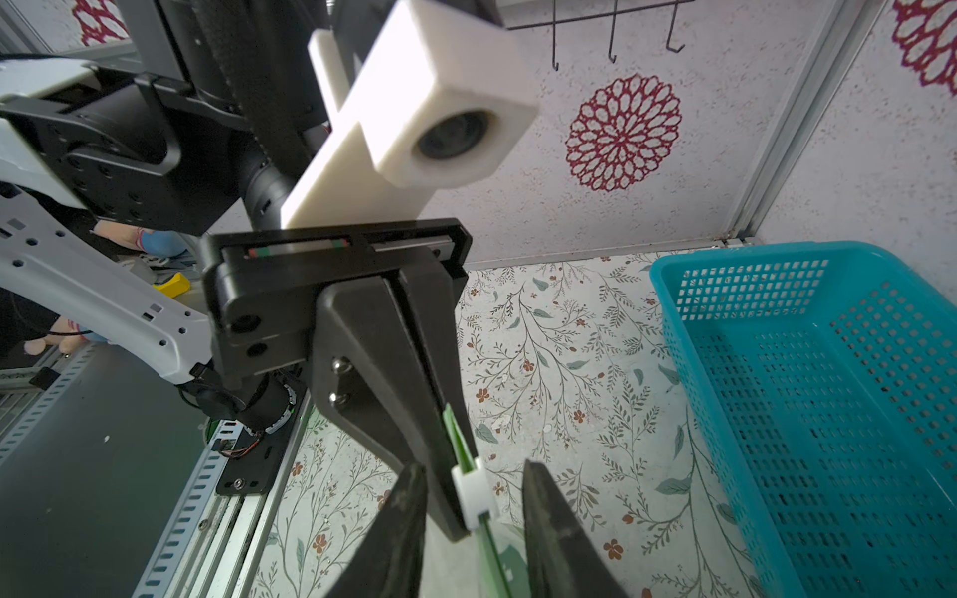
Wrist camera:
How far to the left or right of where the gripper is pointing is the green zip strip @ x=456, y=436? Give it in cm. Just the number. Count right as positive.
-0.6
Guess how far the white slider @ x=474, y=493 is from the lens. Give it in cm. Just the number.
9.5
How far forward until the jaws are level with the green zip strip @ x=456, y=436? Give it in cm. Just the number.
1.0
